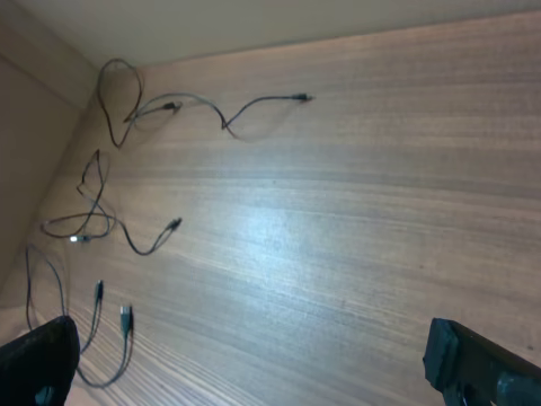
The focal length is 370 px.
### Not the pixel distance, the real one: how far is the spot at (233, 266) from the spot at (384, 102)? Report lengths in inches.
Somewhere around 11.5 in.

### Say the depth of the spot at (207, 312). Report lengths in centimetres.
It's roughly 48.6 cm from the lens.

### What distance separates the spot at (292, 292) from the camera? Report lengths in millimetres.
Depth: 440 mm.

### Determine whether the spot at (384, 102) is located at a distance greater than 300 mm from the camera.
yes

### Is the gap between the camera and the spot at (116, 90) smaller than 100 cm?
yes

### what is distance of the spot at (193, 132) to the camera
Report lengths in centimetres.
Somewhere near 63.7 cm.

